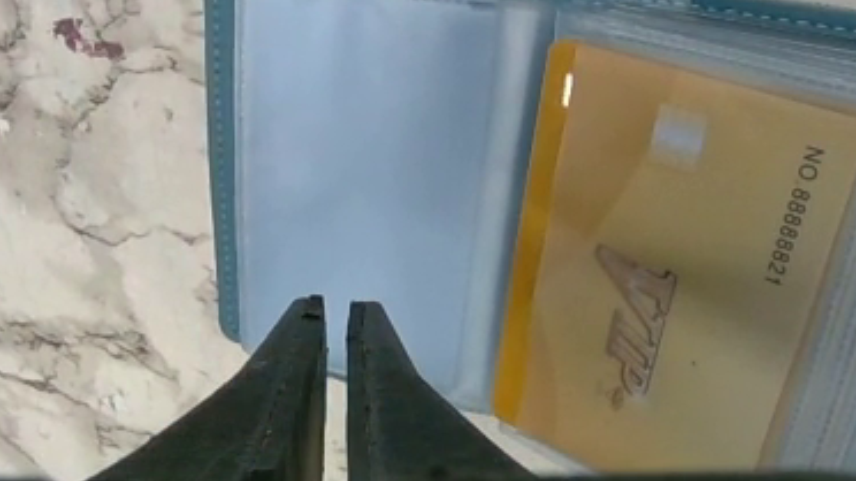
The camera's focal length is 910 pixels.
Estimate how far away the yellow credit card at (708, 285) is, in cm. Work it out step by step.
True span ≈ 5.4 cm
Edge pixels: (518, 236), (812, 312)
Apparent span = √((812 - 518)² + (312 - 236)²) = 304 px
Distance from the camera = focal length × true span / apparent span = 910 × 5.4 / 304 = 16.2 cm
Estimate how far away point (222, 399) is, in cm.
10.0
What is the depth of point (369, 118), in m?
0.184
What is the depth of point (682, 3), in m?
0.164
